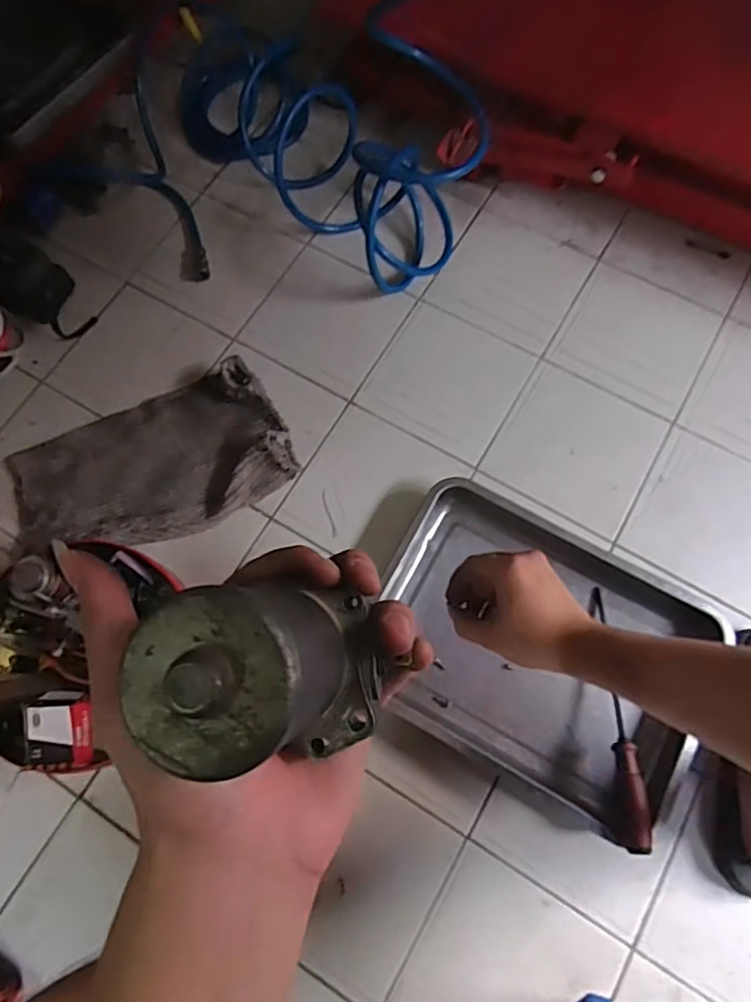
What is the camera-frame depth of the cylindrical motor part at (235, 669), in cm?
19.3
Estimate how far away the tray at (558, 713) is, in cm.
74.5
